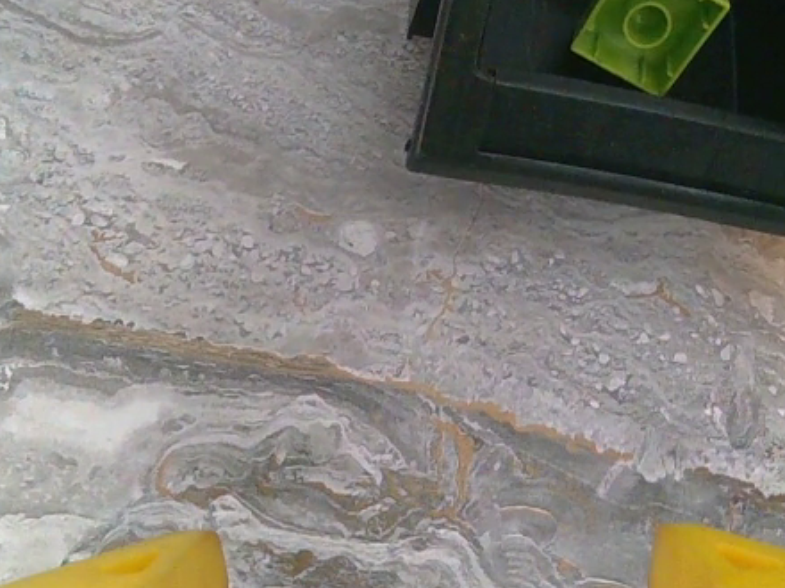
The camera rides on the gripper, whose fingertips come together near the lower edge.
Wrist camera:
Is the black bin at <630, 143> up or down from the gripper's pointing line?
up

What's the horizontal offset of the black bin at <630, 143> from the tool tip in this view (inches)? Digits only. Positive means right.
1.9

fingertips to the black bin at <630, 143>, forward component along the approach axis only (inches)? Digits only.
4.1

